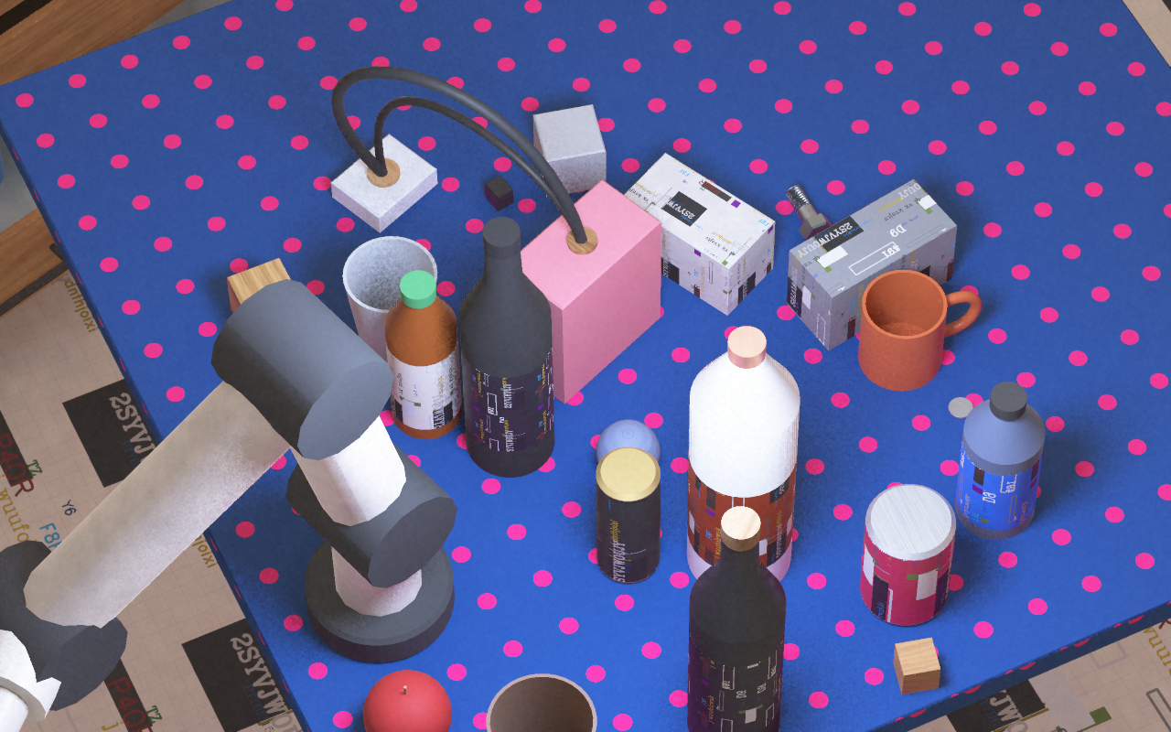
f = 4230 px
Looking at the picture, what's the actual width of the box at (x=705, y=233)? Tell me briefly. Maybe 9 centimetres.
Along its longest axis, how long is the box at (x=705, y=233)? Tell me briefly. close to 14 centimetres
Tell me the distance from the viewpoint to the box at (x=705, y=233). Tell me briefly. Somewhere near 367 centimetres.
